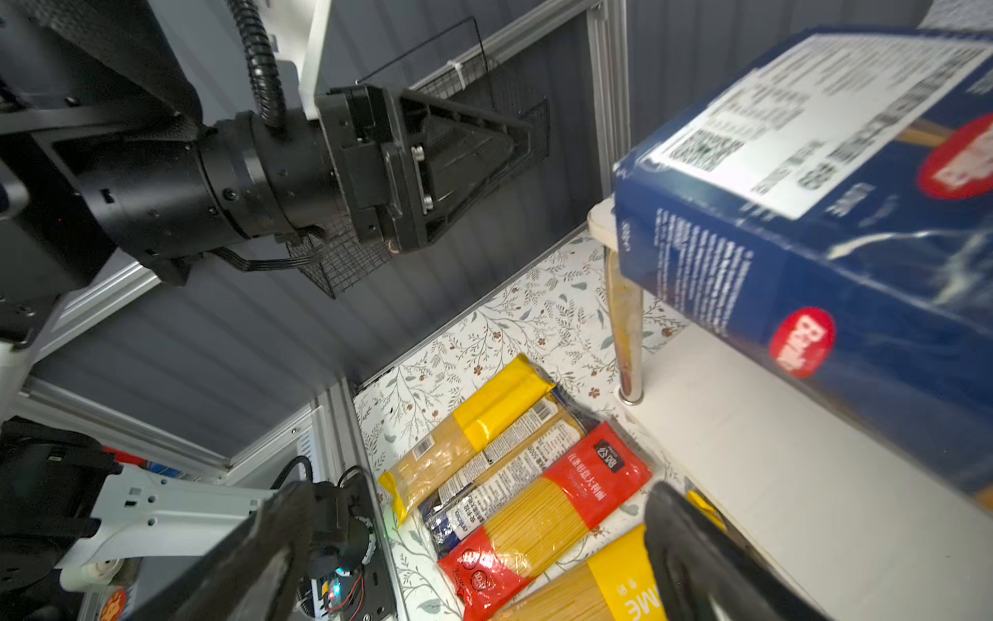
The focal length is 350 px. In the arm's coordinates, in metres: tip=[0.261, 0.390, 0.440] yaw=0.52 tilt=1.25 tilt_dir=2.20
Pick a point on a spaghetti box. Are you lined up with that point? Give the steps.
Spaghetti box: at (805, 203)
Spot straight below the gripper: (596, 613)
Offset right in the image ≈ 0.123 m
Offset up in the image ≈ 0.078 m
Image right, in the arm's axes = (cos(yaw), sin(yaw)) = (cos(0.52), sin(0.52)) = (0.868, 0.497)
Image up, in the arm's axes = (-sin(yaw), cos(yaw)) = (-0.497, 0.868)
Move = offset right × image right + offset up × image up = 0.123 × (0.868, 0.497) + 0.078 × (-0.497, 0.868) = (0.068, 0.129) m
Goal = tip + move = (0.261, 0.390) + (0.068, 0.129) = (0.329, 0.519) m
Distance to move = √(0.068² + 0.129²) = 0.146 m
Lined up (within 0.02 m)? 0.146 ≥ 0.02, so no
